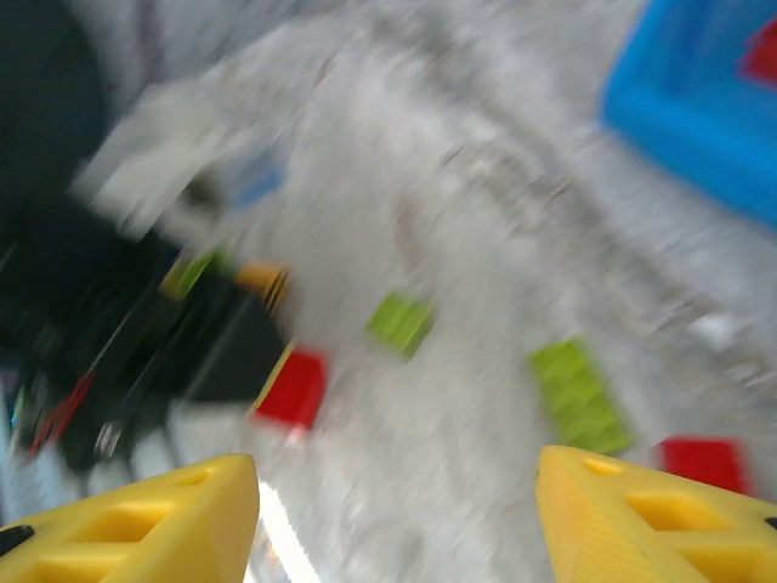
- From the camera's view, which side of the gripper, right or left, is the same side the small green brick near (578, 403) is on?
- Right.
- Does moving the lime-green square brick near (401, 322) a short way to the right in the image take it farther from the small green brick near (578, 403)?
- No.
